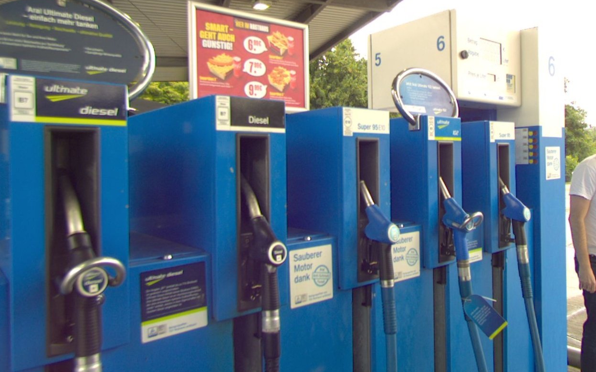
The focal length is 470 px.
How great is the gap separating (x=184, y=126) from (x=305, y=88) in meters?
25.6

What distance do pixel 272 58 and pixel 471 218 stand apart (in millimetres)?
11749

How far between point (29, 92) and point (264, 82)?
947mm

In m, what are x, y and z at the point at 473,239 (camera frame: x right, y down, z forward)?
(3.57, 1.05, 9.36)

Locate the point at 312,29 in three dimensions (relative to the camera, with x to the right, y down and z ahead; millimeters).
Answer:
(52, -504, 1566)

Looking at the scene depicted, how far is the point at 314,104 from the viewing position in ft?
5.37

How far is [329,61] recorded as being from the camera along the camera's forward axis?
62.0 inches

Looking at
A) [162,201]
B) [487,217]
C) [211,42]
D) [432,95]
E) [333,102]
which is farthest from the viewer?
[487,217]

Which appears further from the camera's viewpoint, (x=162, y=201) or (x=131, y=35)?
(x=162, y=201)

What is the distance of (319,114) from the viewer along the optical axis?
162 centimetres

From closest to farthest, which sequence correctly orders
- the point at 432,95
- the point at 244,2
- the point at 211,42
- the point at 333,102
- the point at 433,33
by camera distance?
the point at 244,2, the point at 211,42, the point at 333,102, the point at 432,95, the point at 433,33

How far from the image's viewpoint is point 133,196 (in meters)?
2.37

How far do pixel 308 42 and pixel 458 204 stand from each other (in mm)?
16758

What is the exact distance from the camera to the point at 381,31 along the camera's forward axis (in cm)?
211

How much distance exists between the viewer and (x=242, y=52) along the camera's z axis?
4.65 feet

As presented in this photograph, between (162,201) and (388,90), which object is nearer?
(388,90)

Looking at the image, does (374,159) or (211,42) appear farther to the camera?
(374,159)

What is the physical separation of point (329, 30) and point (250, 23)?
32 cm

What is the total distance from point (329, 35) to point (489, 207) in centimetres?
1582

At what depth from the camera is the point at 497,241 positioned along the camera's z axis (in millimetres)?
9064

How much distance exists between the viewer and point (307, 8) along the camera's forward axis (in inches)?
63.5

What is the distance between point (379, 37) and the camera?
2159mm

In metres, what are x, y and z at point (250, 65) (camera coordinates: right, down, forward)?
(-0.14, -0.35, 1.42)
